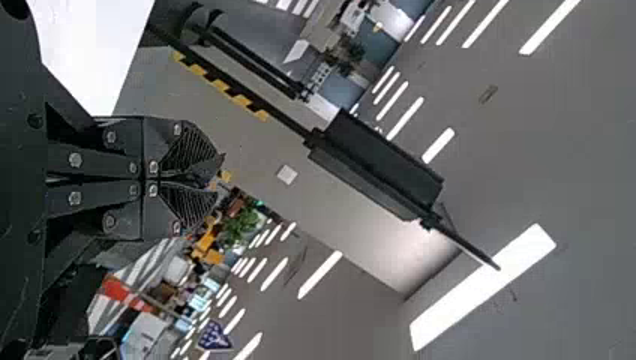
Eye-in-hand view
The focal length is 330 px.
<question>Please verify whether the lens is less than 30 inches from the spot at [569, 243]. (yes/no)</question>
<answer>No</answer>
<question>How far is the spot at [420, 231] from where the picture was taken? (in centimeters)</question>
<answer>257 centimeters</answer>
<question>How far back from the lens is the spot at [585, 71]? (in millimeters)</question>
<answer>2605 millimeters</answer>
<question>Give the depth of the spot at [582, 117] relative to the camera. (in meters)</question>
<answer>2.34 meters</answer>
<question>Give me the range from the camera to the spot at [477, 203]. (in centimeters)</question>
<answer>284 centimeters</answer>
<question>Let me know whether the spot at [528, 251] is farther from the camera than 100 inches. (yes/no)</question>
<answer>No</answer>
